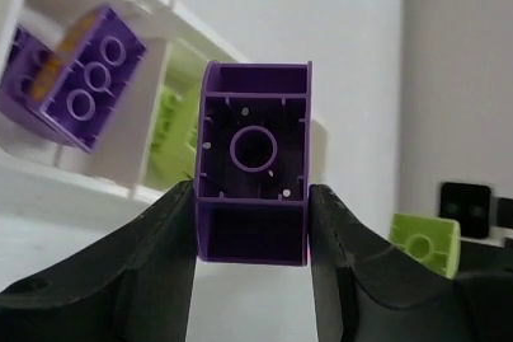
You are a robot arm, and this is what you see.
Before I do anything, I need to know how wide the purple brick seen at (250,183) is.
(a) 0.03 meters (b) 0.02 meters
a
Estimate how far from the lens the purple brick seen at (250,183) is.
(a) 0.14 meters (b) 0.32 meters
a
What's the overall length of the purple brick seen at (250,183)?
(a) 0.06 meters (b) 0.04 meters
a
